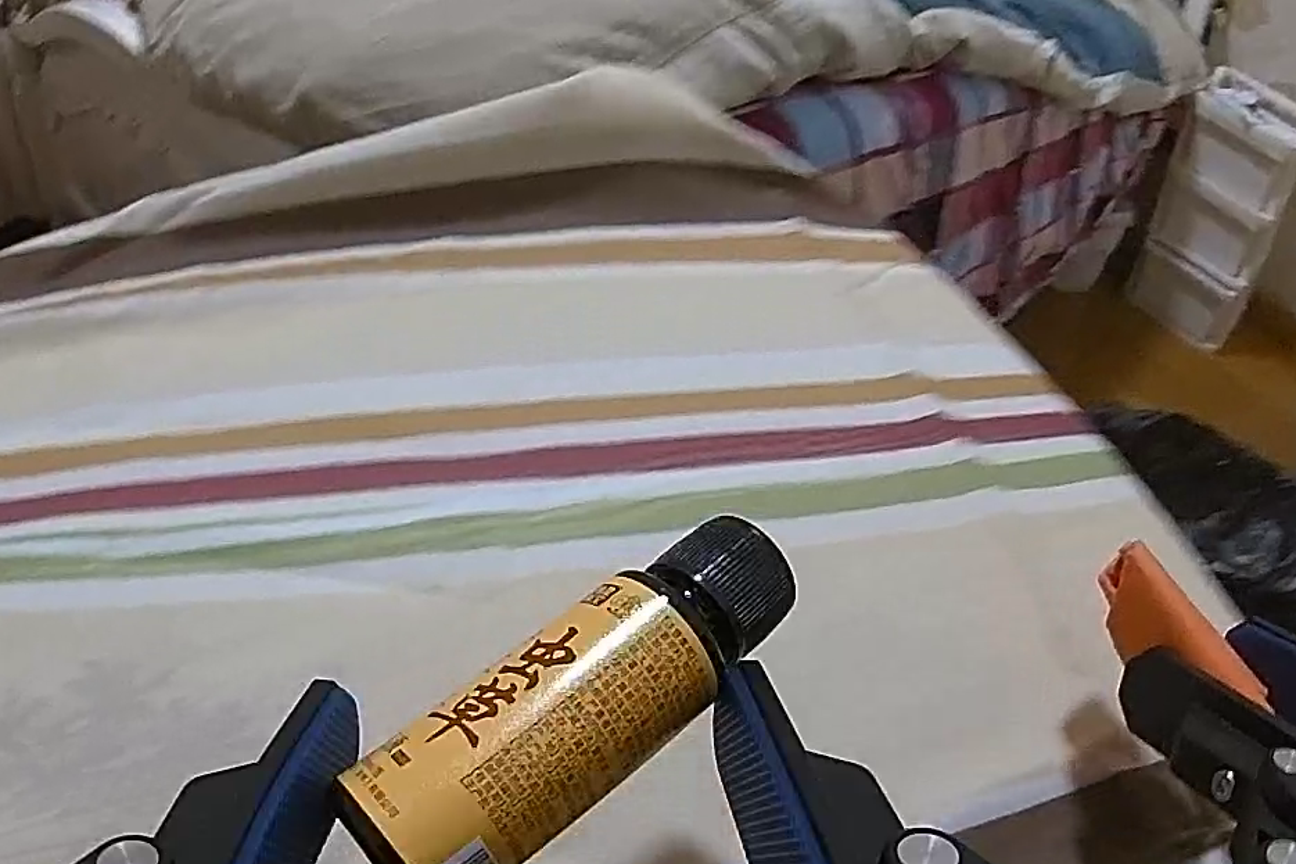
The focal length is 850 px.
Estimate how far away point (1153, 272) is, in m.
1.41
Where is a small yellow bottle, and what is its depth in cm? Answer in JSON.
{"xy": [455, 799], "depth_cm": 9.4}
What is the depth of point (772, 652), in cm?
18.0
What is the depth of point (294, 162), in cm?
31.2
